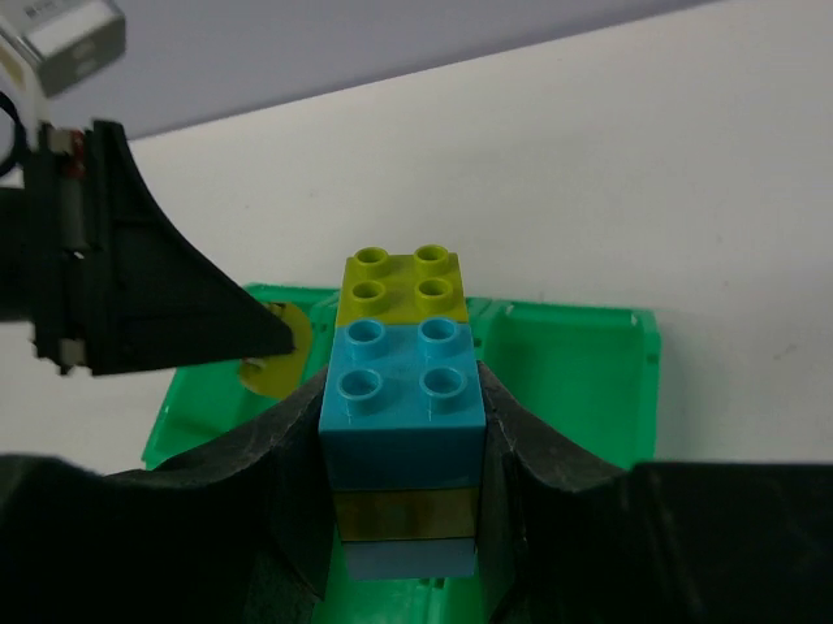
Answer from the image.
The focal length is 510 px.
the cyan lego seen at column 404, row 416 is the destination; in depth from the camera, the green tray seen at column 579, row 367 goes closer
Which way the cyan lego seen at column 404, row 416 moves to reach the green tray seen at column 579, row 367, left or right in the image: right.
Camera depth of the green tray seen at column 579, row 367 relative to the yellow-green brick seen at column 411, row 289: farther.
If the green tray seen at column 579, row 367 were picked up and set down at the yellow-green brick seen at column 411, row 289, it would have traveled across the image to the left.
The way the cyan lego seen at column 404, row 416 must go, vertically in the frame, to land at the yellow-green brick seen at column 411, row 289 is up.
